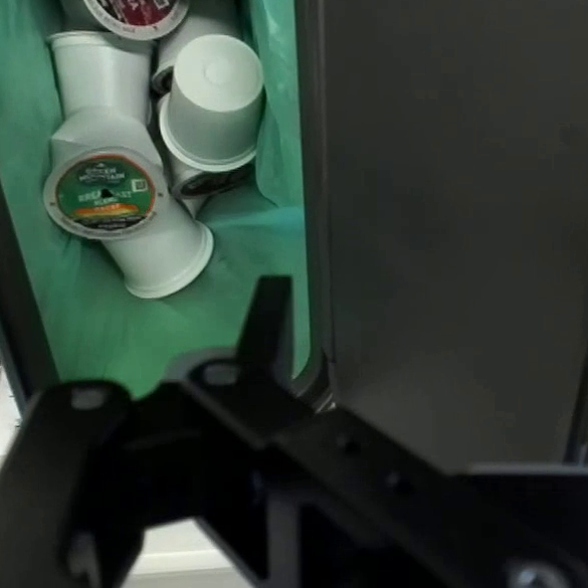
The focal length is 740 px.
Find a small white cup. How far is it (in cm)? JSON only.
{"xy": [212, 107], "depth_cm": 30.4}
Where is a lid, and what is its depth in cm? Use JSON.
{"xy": [137, 8], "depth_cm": 31.9}
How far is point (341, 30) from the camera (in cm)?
20.8
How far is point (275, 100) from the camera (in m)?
0.281
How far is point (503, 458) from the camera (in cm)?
20.5
